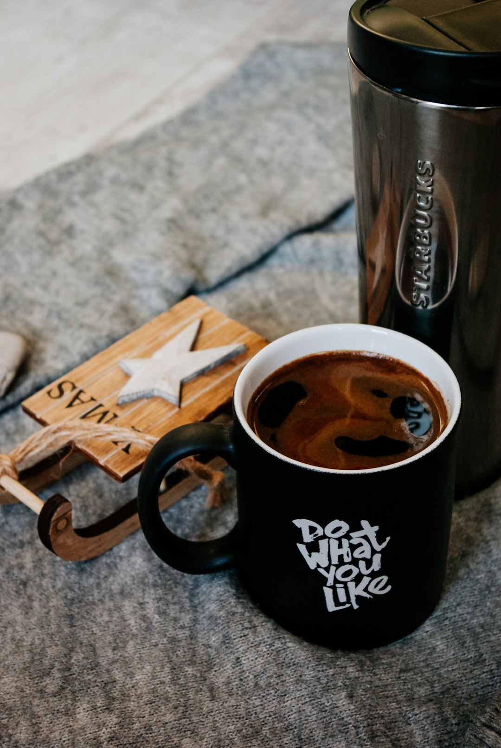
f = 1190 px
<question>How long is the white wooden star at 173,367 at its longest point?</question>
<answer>5.9 cm</answer>
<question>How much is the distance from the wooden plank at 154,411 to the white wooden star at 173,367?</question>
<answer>2.6 cm</answer>
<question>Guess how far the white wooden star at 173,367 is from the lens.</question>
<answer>52.4 cm</answer>
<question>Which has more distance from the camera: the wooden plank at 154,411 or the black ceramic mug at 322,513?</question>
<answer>the wooden plank</answer>
